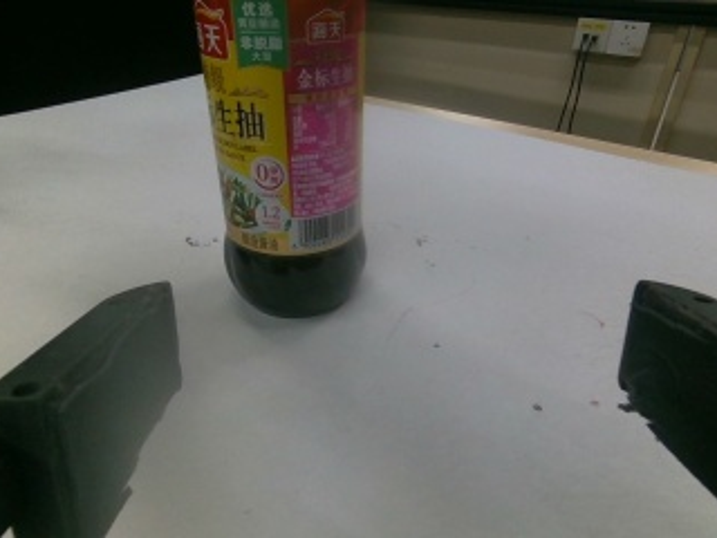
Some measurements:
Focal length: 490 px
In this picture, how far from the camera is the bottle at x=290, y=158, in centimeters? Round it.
The scene depth at the bottle at x=290, y=158 is 18 cm.
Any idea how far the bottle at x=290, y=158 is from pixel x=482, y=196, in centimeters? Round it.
Straight-line distance, the bottle at x=290, y=158 to pixel x=482, y=196: 19 cm.
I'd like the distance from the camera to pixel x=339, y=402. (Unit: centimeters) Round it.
Pixel x=339, y=402 appears at a camera distance of 18 cm.
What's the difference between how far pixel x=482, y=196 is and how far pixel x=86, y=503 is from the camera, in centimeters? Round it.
Measured from the camera, pixel x=482, y=196 sits behind pixel x=86, y=503 by 27 cm.
